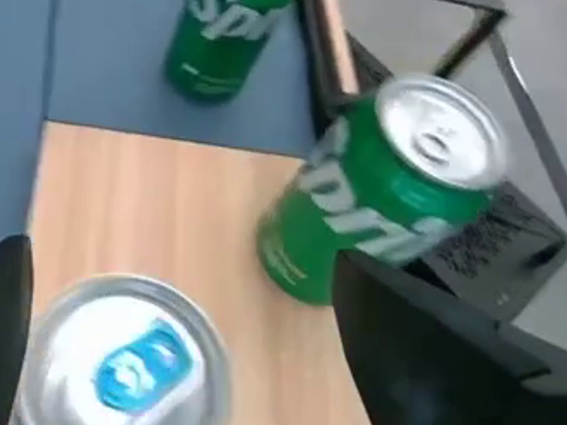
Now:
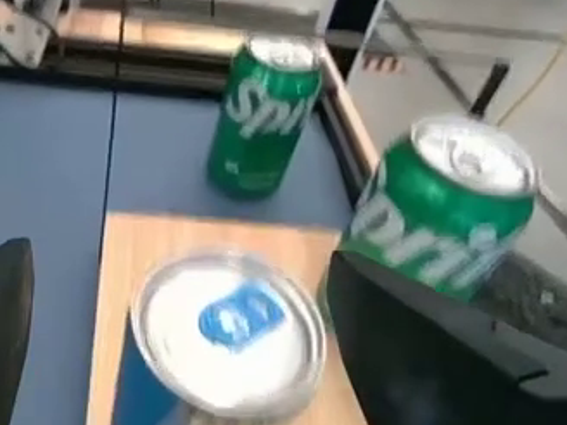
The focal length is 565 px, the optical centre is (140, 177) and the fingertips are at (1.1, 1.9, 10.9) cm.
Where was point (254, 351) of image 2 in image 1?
[149, 416]
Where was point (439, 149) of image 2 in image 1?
[404, 124]
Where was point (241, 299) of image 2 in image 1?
[148, 347]
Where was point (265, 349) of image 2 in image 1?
[164, 413]
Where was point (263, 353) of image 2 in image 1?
[162, 417]
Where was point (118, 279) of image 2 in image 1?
[55, 201]
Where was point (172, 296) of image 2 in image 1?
[76, 332]
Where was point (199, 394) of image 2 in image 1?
out of view
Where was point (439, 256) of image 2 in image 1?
[384, 235]
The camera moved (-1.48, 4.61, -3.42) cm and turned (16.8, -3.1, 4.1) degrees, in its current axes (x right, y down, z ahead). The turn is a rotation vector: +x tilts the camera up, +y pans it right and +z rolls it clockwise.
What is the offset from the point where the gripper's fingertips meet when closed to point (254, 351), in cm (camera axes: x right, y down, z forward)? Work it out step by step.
Same point in image 1: (149, 416)
Lens distortion: small
Without the rotation = (149, 416) rotated by (-16.8, 3.1, -4.1) degrees = (212, 645)
Parallax in y = 645 - 351 = 294 px
Pixels from centre = 645 - 177 = 468 px
Depth = (focal length · move down - pixels from centre · move ahead) / parallax = (565 · 4.61 - 468 · (-3.42)) / 294 = (2604.65 - (-1600.56)) / 294 = 4205.21 / 294 = 14.3 cm
Right of the camera = (x - centre x) · depth / focal length = (254 - 140) · 14.3 / 565 = 2.9 cm
Down from the camera = (y - centre y) · depth / focal length = (351 - 177) · 14.3 / 565 = 4.4 cm
Offset = (right, down, depth) - fingertips = (2.9, 4.4, 14.3) - (1.1, 1.9, 10.9) = (1.8, 2.5, 3.4) cm
If I closed now, would that point be between the fingertips? no
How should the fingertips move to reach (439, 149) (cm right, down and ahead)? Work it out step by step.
Same point in image 1: (404, 124)
Lens distortion: small
Without the rotation = (404, 124) rotated by (-16.8, 3.1, -4.1) degrees = (447, 271)
Parallax in y = 271 - 149 = 122 px
Pixels from centre = 271 - 177 = 94 px
Depth = (focal length · move down - pixels from centre · move ahead) / parallax = (565 · 4.61 - 94 · (-3.42)) / 122 = (2604.65 - (-321.48)) / 122 = 2926.13 / 122 = 24.0 cm
Right of the camera ≈ 12.9 cm
Down from the camera ≈ -1.2 cm
Offset = (right, down, depth) - fingertips = (12.9, -1.2, 24.0) - (1.1, 1.9, 10.9) = (11.8, -3.1, 13.1) cm
If I closed now, would that point be between the fingertips? no
